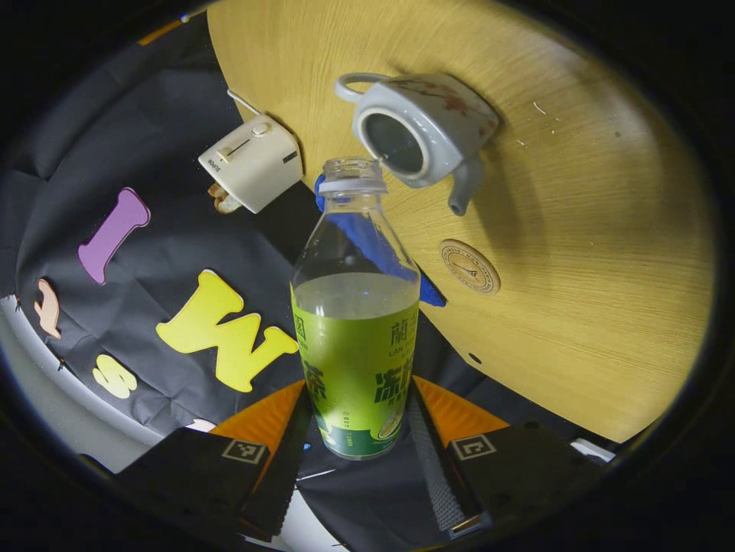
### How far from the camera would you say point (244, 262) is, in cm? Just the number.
53.0

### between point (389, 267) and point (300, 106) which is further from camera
point (300, 106)

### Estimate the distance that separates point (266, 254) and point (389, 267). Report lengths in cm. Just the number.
51.6

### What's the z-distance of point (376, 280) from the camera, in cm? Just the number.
8.7

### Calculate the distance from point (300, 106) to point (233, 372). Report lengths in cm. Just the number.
71.0

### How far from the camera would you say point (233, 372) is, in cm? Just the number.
56.0

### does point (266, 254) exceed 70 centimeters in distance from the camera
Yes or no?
no

